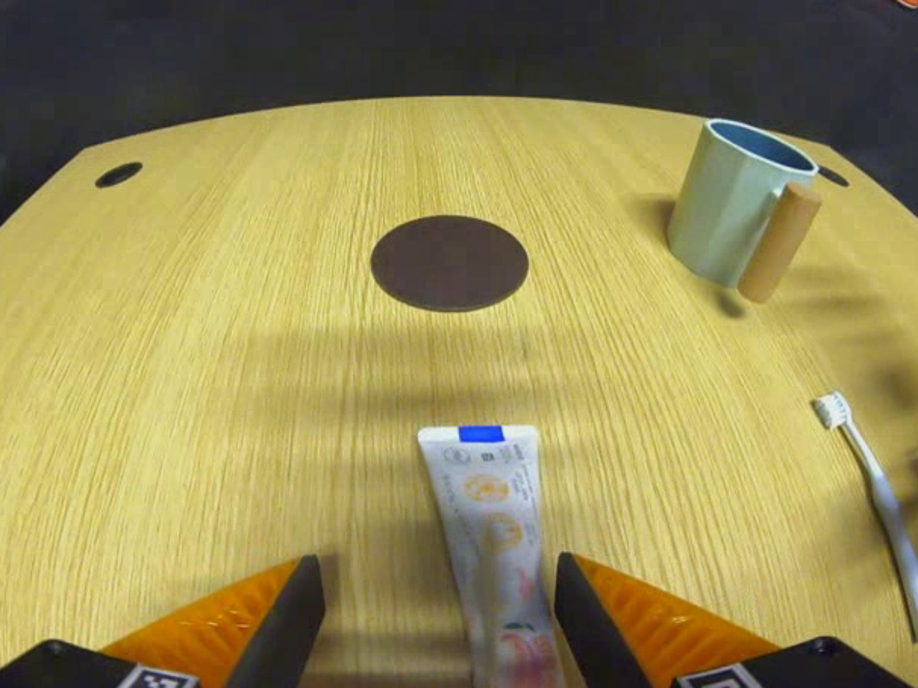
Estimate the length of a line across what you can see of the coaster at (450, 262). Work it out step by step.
Real size: about 9.1 cm
Opposite edges: (370, 264), (527, 264)
Size in pixels = 527 - 370 = 157 px
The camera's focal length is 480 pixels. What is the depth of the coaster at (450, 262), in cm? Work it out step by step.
Distance = focal length * real size / size in pixels = 480 * 9.1 / 157 = 27.8 cm
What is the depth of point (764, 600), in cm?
14.5
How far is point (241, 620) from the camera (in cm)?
10.6
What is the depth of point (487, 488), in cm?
17.6
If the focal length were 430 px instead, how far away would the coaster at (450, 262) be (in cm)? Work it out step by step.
Distance = focal length * real size / size in pixels = 430 * 9.1 / 157 = 24.9 cm
